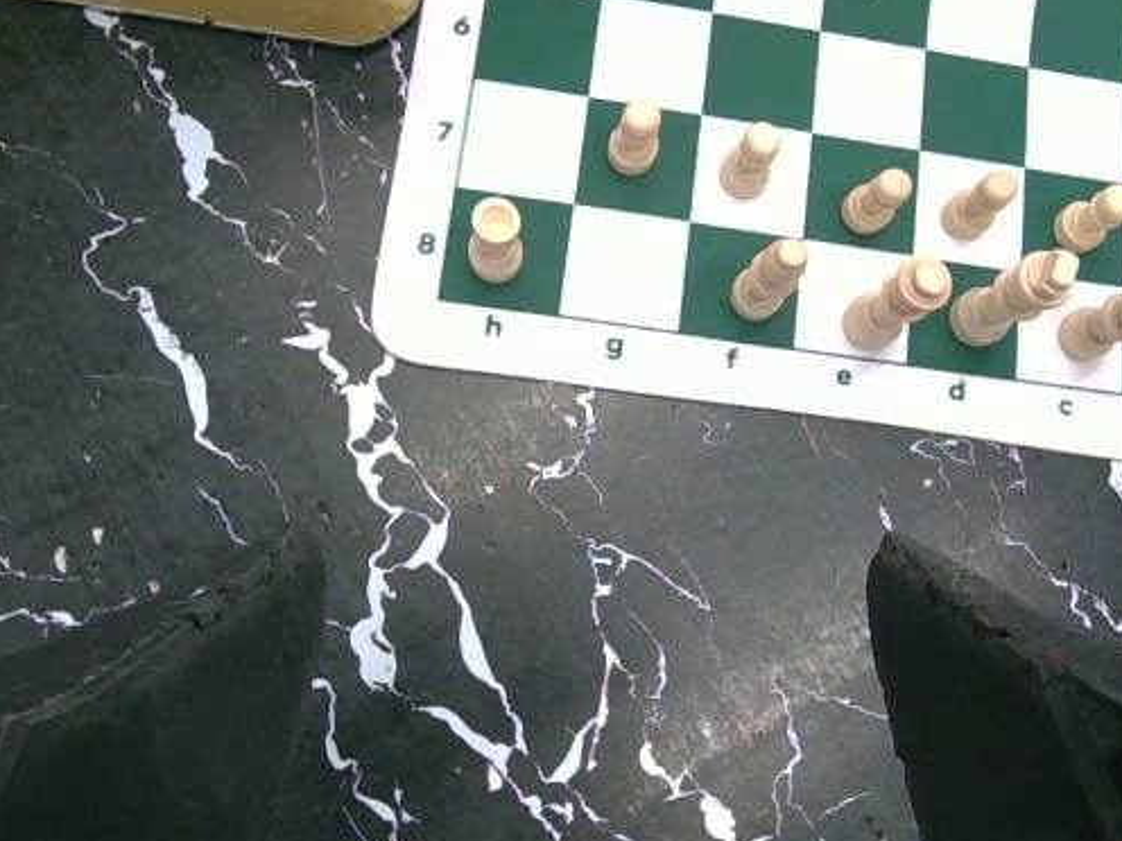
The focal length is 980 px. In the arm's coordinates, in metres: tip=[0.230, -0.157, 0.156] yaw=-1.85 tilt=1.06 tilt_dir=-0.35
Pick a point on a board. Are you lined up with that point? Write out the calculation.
Board: pixel (1082, 37)
Spot straight below the gripper: (539, 576)
Error right in the picture ≈ 0.184 m
Error up in the picture ≈ 0.186 m
Picture right, in the arm's axes = (cos(yaw), sin(yaw)) = (cos(-1.85), sin(-1.85)) = (-0.276, -0.961)
Picture up, in the arm's axes = (-sin(yaw), cos(yaw)) = (0.961, -0.276)
Move = error right * picture right + error up * picture up = 0.184 * (-0.276, -0.961) + 0.186 * (0.961, -0.276) = (0.128, -0.228) m
Goal = tip + move = (0.230, -0.157) + (0.128, -0.228) = (0.358, -0.385) m
Length of the move = sqrt(0.128^2 + (-0.228)^2) = 0.261 m
Lined up (within 0.02 m)? 0.261 >= 0.02, so no
